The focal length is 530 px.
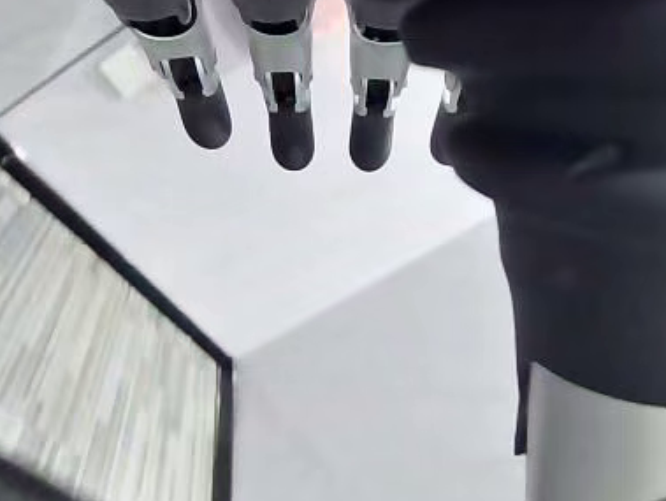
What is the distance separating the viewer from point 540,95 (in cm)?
5.9

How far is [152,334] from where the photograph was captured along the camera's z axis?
4.351 feet

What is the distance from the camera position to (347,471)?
116.6 cm

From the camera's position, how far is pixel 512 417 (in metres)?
1.037

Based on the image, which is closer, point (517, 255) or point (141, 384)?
point (517, 255)

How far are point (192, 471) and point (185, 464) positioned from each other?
22 millimetres

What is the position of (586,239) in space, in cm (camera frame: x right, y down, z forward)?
(3.3, -0.1, 6.6)

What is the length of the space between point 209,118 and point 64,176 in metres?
1.287

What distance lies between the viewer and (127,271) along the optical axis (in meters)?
1.396

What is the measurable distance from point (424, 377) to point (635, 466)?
118.0 cm

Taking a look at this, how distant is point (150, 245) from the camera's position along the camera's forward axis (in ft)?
4.724

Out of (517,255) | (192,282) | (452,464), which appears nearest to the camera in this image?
(517,255)

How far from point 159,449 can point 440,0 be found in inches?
47.90

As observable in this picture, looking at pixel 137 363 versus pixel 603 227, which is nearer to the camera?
pixel 603 227

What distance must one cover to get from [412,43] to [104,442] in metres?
1.113

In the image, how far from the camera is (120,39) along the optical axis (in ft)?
3.748

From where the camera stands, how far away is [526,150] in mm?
64

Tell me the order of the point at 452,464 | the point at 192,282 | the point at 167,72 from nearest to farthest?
the point at 167,72, the point at 452,464, the point at 192,282

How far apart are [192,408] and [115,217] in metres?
0.503

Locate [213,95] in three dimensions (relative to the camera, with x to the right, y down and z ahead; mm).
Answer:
(-34, -45, 156)

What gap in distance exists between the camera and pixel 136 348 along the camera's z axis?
1242 millimetres

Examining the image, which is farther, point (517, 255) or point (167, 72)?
point (167, 72)

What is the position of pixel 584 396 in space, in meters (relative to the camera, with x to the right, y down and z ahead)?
(0.046, 0.027, 0.093)
